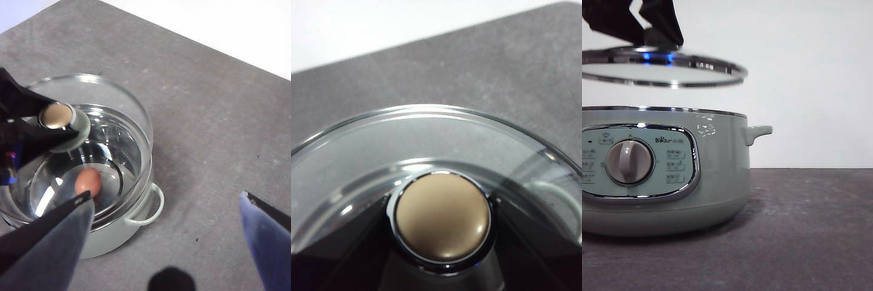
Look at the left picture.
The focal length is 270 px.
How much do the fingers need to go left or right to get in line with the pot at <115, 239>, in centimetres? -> Left by 8.2cm
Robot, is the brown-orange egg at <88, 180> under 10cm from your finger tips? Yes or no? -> No
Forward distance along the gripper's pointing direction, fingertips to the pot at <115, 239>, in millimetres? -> 232mm
